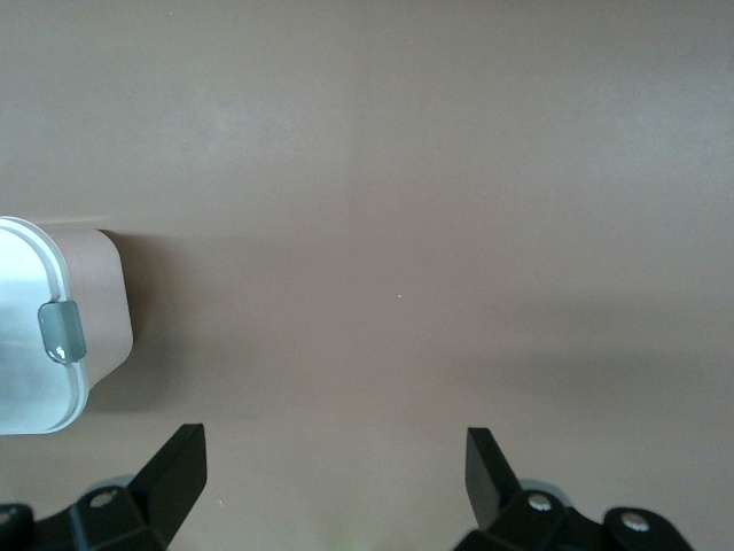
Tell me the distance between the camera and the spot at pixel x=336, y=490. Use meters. ~0.636 m
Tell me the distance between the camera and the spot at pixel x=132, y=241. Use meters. ~0.594 m
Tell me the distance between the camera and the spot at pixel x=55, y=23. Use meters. ~0.552 m
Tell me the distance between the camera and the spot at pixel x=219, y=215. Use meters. ~0.579 m
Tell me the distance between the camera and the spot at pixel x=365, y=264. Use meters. ~0.576 m
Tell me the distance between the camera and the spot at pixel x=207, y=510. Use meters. ~0.659 m
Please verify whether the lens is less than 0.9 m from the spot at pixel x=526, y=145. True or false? true
